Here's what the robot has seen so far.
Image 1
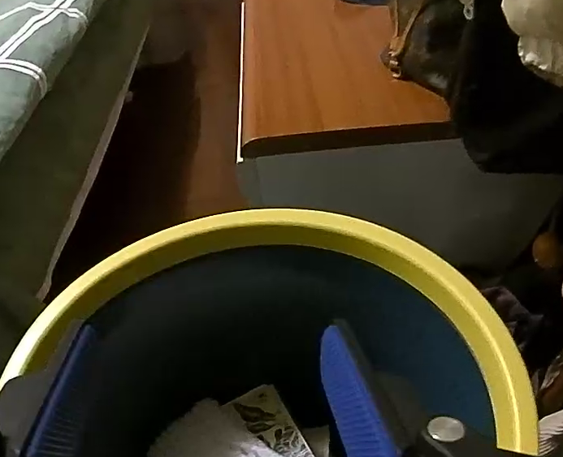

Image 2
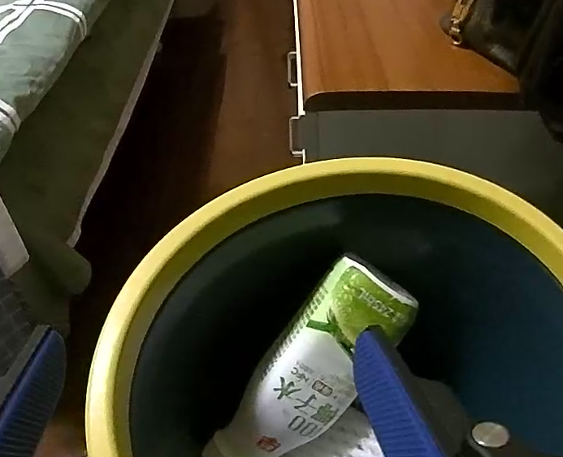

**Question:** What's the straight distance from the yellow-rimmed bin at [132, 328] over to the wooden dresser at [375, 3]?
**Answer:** 59.8 cm

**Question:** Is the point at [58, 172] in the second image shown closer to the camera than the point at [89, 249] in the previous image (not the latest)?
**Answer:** yes

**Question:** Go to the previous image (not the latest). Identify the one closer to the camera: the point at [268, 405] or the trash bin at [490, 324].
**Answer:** the trash bin at [490, 324]

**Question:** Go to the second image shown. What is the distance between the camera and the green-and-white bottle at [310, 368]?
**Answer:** 24.5 cm

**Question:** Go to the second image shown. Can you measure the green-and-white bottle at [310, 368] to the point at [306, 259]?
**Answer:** 5.9 cm

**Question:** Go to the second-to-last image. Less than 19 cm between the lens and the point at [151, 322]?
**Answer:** no

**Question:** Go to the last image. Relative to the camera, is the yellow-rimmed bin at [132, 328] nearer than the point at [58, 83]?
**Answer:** yes

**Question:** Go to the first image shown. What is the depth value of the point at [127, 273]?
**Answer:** 24.4 cm

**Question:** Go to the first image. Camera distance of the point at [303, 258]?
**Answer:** 26.3 cm

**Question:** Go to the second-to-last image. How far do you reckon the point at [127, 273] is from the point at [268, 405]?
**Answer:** 14.7 cm

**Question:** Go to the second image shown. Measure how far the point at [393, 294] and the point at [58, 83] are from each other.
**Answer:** 75.2 cm

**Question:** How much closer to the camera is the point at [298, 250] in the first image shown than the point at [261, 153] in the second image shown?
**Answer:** 115.4 cm

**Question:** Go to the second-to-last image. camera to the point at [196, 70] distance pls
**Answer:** 200.3 cm

